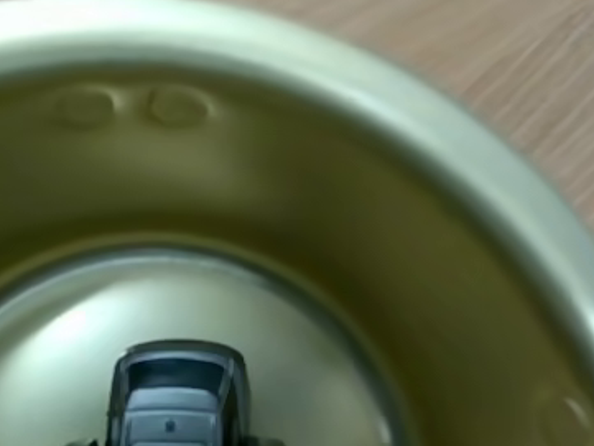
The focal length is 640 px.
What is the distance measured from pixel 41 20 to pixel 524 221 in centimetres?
7.6

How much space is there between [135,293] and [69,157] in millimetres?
46

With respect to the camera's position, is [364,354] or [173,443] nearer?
[173,443]

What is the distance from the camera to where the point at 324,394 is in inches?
5.99

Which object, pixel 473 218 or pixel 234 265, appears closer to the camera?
pixel 473 218

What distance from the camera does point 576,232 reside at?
0.098 m

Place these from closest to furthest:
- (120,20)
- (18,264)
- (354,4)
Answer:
1. (120,20)
2. (18,264)
3. (354,4)

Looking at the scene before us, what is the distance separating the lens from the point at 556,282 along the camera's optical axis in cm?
9.6

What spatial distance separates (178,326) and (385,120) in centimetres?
7.8

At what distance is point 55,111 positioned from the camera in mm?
101

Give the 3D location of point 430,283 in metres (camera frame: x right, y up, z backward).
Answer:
(0.024, -0.011, -0.117)

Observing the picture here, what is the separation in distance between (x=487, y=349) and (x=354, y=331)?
0.148 ft

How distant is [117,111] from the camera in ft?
0.344

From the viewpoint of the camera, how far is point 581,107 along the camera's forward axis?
0.624 ft

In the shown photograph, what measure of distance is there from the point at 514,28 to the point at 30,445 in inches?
6.76

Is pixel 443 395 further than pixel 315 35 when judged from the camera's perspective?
Yes

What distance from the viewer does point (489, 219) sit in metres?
0.098

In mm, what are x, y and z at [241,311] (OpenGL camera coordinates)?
(-14, -22, -154)

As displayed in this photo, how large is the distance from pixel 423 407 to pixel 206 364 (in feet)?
0.180

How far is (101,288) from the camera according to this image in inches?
5.92

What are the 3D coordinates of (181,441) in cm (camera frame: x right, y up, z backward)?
(-1.9, -3.7, -10.3)

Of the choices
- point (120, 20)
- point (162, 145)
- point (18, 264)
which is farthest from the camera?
point (18, 264)

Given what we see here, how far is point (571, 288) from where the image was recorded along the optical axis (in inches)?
3.78
